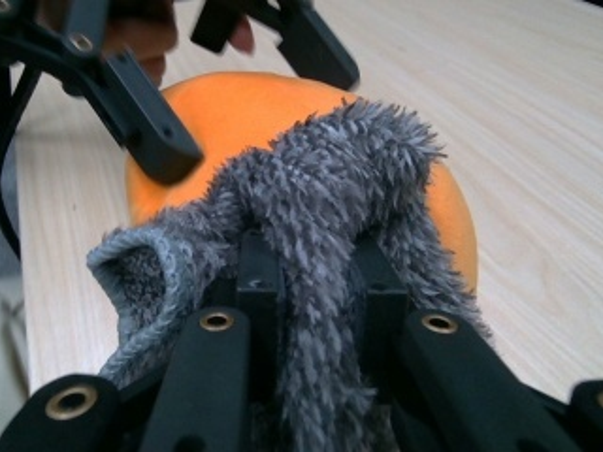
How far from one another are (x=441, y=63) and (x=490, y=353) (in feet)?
1.22

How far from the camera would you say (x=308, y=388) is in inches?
2.73

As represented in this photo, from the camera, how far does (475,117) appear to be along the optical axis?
1.048 feet

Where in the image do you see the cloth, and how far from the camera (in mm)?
(336, 170), 85 mm

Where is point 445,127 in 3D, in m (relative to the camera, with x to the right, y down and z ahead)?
(0.104, -0.072, 0.310)

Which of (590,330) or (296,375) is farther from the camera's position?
(590,330)

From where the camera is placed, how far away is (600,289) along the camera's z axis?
0.22 metres

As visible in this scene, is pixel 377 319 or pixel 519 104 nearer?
pixel 377 319

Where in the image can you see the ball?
[242,104]

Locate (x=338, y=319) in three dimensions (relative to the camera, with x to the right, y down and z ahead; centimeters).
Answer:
(0.6, 1.7, 7.4)

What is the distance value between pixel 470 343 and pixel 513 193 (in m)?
0.23

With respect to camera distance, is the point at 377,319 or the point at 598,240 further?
the point at 598,240

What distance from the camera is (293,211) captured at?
0.08m

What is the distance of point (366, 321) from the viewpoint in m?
0.07

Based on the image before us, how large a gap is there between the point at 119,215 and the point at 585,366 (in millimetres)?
243

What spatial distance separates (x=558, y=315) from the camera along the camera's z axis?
8.01 inches

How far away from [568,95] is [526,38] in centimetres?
10.8

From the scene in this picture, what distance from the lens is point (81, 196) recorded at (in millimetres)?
243

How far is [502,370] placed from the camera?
6.0 cm
